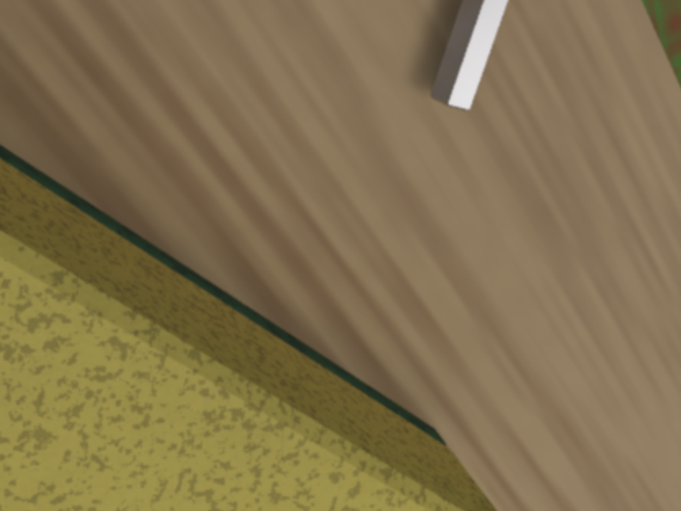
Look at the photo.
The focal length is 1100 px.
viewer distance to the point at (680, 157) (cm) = 19
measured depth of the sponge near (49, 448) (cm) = 13
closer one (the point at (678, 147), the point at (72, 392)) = point at (72, 392)
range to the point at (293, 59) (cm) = 16
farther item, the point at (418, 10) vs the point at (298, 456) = point at (418, 10)
